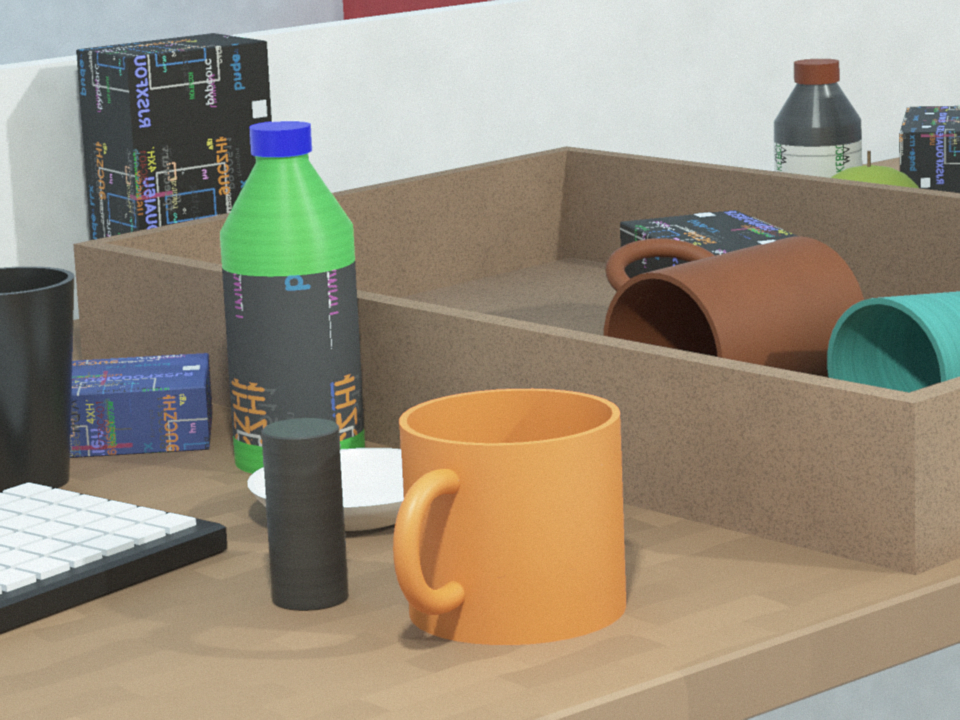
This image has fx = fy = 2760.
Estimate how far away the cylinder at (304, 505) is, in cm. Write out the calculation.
Actual size ≈ 8.0 cm
Edges: (299, 418), (310, 610)
Size in the image = √((310 - 299)² + (610 - 418)²) = 192 px
Depth = focal length · actual size / size in the image = 2760 · 8.0 / 192 = 115.0 cm
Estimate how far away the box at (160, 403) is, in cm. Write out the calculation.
Actual size ≈ 7.1 cm
Edges: (71, 409), (211, 401)
Size in the image = √((211 - 71)² + (409 - 401)²) = 140 px
Depth = focal length · actual size / size in the image = 2760 · 7.1 / 140 = 140.0 cm
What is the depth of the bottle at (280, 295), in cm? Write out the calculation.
Actual size ≈ 6.5 cm
Edges: (224, 299), (356, 291)
Size in the image = √((356 - 224)² + (299 - 291)²) = 132 px
Depth = focal length · actual size / size in the image = 2760 · 6.5 / 132 = 135.9 cm
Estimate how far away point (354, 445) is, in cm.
137.0
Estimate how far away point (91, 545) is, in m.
1.20
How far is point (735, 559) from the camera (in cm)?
119.8
